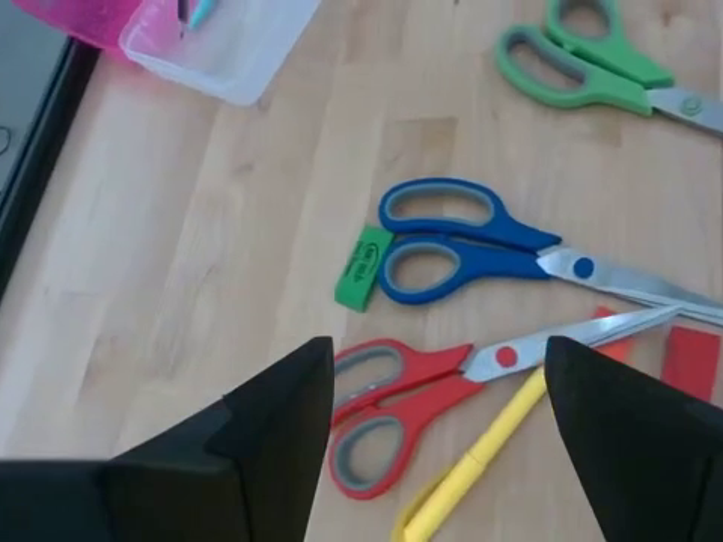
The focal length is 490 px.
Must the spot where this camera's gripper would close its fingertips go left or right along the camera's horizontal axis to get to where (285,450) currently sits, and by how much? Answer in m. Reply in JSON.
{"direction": "left", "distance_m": 0.030}

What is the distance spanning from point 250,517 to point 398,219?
225 millimetres

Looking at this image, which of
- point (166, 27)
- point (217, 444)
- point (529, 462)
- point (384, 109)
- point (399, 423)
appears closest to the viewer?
point (217, 444)

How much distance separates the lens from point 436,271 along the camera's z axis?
268mm

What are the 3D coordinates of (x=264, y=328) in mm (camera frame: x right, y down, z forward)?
(-58, 35, 300)

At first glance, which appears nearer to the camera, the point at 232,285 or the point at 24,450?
the point at 232,285

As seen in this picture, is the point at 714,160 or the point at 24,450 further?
the point at 24,450

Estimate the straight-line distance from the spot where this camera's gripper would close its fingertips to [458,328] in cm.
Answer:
14.9

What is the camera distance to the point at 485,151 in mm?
281

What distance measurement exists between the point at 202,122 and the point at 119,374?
0.628 ft

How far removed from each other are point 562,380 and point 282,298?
0.738ft

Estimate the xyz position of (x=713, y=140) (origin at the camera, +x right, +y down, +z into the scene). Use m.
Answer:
(0.178, -0.066, 0.233)

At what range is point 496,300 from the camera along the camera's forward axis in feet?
0.822

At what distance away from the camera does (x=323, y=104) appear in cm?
34.0

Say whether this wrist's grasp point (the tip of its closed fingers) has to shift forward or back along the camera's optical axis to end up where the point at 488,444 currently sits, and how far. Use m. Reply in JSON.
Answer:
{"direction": "forward", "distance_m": 0.114}

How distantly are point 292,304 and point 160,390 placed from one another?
0.103 meters

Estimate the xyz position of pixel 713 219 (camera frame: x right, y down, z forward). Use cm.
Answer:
(17.0, -2.5, 22.2)

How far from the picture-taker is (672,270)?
0.729 ft

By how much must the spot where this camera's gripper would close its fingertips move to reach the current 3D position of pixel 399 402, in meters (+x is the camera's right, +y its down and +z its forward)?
(0.001, 0.046, 0.134)

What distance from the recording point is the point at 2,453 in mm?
348

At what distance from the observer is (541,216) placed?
25.6 cm

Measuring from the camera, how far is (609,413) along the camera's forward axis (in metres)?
0.077

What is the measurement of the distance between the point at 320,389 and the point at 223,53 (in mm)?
371

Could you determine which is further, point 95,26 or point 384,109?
point 95,26

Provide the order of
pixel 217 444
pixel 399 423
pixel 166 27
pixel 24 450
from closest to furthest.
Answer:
pixel 217 444 < pixel 399 423 < pixel 24 450 < pixel 166 27

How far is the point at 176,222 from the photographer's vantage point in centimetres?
35.7

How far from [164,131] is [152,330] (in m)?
0.161
